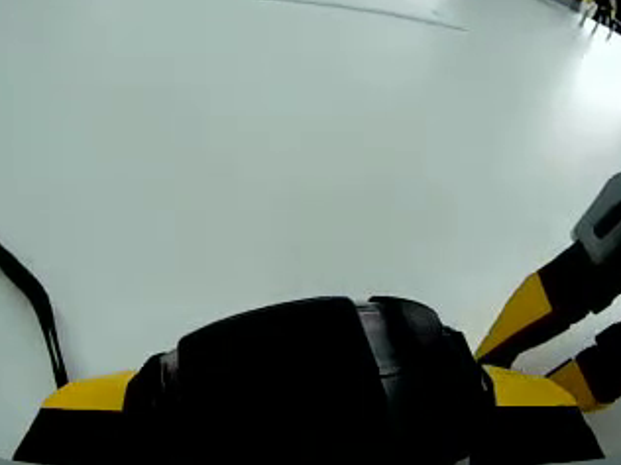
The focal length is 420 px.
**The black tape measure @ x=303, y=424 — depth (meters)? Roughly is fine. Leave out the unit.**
0.07

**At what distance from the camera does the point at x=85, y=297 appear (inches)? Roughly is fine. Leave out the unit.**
6

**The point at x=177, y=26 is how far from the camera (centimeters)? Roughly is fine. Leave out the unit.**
33

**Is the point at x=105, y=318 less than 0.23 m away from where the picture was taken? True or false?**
true

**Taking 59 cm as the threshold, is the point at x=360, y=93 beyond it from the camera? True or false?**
false

